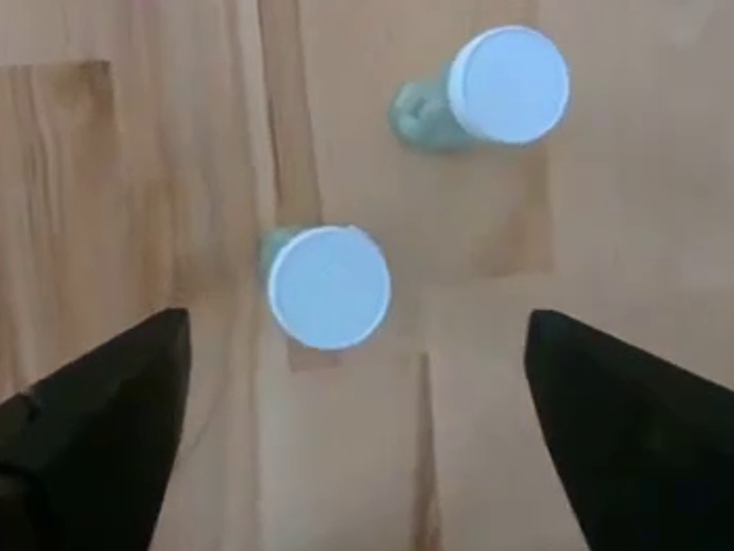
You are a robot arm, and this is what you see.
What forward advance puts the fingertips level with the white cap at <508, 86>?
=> 5.9 cm
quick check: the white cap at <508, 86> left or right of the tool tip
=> right
